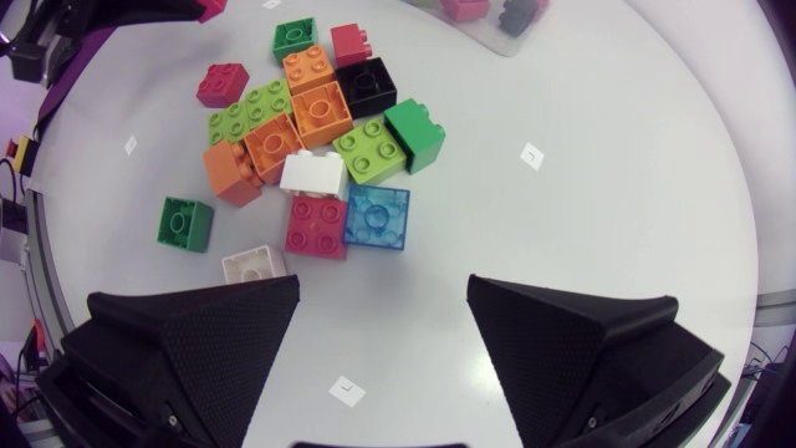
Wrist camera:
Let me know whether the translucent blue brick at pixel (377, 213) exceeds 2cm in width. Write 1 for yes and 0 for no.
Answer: 1
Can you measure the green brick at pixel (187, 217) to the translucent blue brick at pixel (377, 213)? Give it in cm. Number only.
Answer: 12.3
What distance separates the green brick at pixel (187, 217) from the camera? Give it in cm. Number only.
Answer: 14.9
